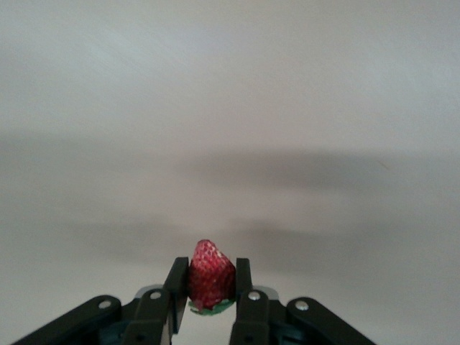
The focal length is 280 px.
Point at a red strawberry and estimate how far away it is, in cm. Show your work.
Pixel: (211, 272)
Edge pixels: (212, 241), (212, 309)
Apparent span = 309 − 241 = 68 px
Real span ≈ 3.5 cm
Depth = focal length × real span / apparent span = 280 × 3.5 / 68 = 14.4 cm
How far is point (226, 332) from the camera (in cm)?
26.0
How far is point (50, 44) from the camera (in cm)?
20.7
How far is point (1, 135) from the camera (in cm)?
22.1
